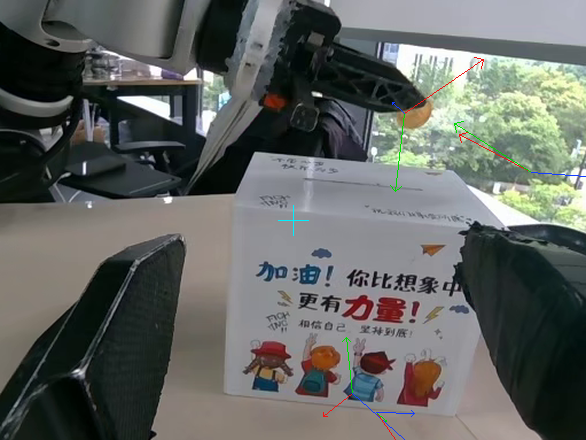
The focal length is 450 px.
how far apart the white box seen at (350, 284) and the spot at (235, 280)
around 70 millimeters

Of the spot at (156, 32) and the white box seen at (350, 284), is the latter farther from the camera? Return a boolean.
true

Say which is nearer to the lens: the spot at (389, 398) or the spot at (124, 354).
the spot at (124, 354)

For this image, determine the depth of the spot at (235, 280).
around 281 millimeters

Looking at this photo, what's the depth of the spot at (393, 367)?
around 288 millimeters

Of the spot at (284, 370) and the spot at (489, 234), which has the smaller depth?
the spot at (489, 234)

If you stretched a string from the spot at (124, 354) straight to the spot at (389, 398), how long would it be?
around 261 millimeters

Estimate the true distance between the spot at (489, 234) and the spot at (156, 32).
around 204 millimeters

